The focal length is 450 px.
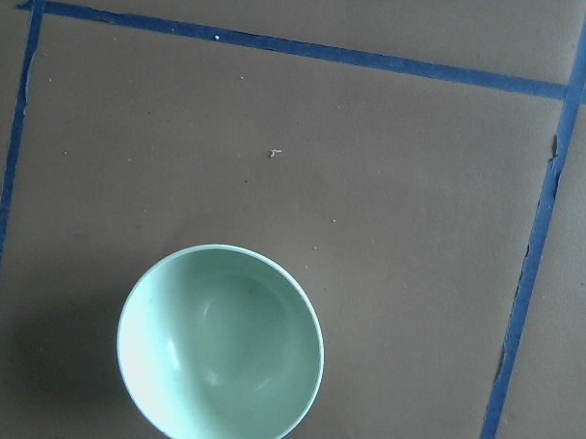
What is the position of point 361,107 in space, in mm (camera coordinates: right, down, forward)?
(49, -80, 317)

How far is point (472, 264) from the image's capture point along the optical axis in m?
0.311

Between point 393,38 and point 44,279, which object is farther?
point 44,279

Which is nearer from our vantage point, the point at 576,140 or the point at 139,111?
the point at 576,140

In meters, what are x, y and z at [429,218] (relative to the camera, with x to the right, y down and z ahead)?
(0.096, -0.001, 0.314)

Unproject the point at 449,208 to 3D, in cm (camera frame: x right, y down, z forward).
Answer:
(11.0, -0.8, 31.1)

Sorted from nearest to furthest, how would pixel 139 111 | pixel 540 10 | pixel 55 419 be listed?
pixel 540 10 → pixel 139 111 → pixel 55 419

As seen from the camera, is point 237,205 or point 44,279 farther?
point 44,279

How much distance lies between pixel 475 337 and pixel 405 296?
0.184ft

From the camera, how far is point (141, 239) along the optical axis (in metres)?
0.347

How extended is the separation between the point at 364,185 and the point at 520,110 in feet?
0.382

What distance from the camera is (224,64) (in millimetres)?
330

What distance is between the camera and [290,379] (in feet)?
0.997

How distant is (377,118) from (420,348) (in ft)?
0.548

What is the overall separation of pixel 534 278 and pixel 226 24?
28.5 centimetres

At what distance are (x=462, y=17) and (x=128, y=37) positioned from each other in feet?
0.799

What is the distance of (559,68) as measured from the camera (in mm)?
296

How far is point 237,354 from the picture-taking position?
0.328 metres

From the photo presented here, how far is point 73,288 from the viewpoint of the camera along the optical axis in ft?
1.170

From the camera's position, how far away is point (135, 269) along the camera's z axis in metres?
0.349

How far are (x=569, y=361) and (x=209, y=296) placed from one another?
0.841 ft

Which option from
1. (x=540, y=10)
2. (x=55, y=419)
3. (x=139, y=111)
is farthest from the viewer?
(x=55, y=419)

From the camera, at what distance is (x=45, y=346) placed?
363 mm
